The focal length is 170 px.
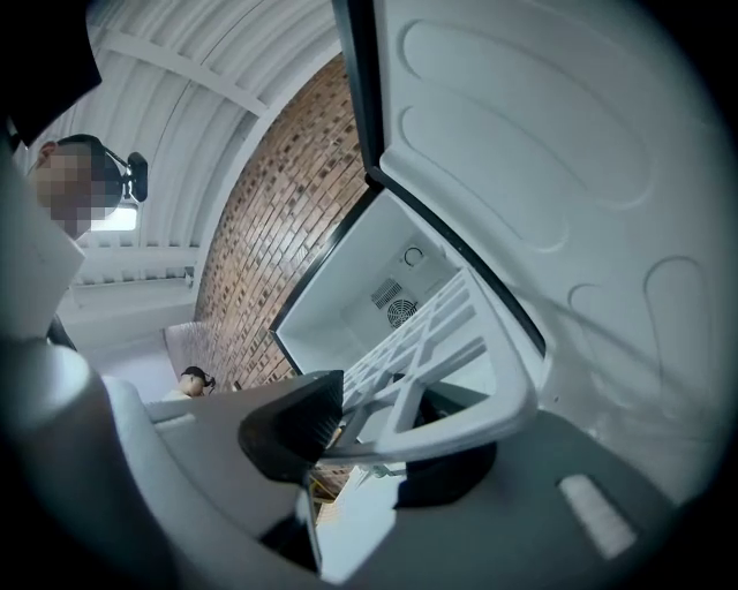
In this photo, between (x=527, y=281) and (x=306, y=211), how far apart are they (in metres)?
0.811

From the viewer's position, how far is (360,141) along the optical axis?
149 mm

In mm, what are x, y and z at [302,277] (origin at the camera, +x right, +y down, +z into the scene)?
(-126, -22, 308)

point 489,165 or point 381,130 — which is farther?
point 381,130

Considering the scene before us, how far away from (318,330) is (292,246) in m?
0.498

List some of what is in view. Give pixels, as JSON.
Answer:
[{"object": "fridge door", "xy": [554, 173]}, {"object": "shelf", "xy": [445, 346]}]

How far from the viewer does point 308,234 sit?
72.5 cm

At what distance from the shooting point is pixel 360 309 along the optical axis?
505mm

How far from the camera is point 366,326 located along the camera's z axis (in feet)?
1.651

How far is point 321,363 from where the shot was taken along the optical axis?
1.261 ft

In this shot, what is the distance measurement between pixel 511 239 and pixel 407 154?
0.113 m

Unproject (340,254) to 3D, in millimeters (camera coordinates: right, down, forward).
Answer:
(-50, -58, 285)

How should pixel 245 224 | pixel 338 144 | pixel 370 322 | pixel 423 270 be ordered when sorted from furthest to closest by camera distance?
1. pixel 245 224
2. pixel 338 144
3. pixel 370 322
4. pixel 423 270

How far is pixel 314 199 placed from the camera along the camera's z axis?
0.698 meters

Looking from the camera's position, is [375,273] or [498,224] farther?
[375,273]

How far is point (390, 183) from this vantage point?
0.173 m

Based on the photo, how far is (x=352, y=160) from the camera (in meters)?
0.615

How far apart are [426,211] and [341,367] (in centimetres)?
39.6
